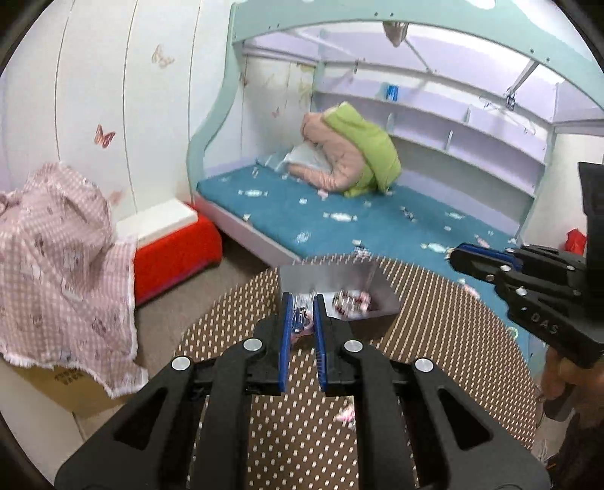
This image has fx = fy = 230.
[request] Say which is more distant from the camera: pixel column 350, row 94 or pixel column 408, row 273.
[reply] Pixel column 350, row 94
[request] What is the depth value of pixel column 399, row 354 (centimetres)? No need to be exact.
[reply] About 27 cm
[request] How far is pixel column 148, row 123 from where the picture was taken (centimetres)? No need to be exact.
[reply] About 92 cm
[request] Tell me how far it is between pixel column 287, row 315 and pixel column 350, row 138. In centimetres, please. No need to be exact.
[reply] About 135 cm
